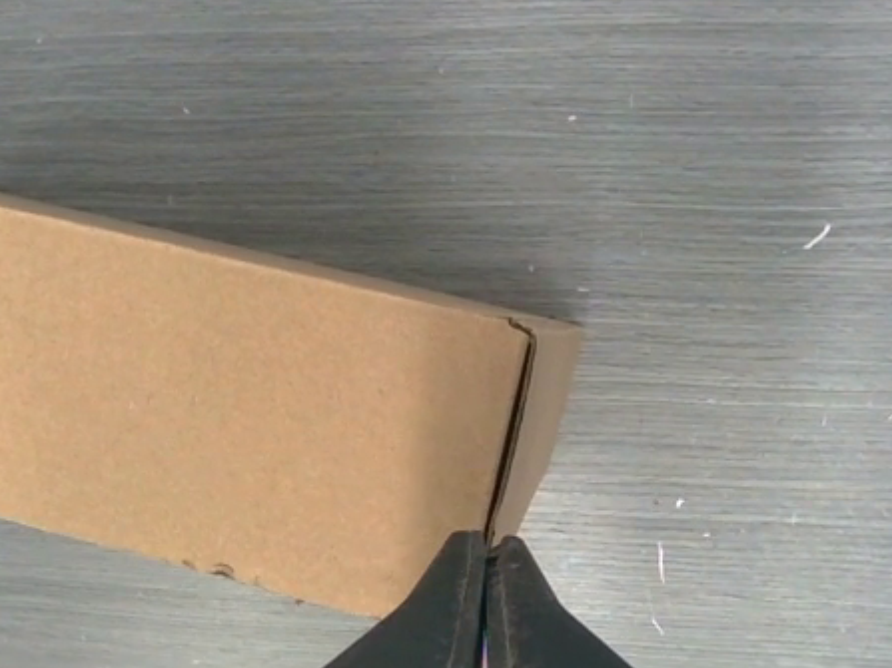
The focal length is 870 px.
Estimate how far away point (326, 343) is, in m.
0.155
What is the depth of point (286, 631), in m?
0.370
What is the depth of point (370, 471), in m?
0.157
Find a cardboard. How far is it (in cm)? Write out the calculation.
Position in the image: (246, 415)
Edge pixels: (53, 529), (124, 224)
Size in pixels = sqrt((124 - 53)^2 + (529 - 224)^2) = 313 px
Physical size ≈ 6.1 cm
Depth = focal length * physical size / size in pixels = 870 * 6.1 / 313 = 17.0 cm
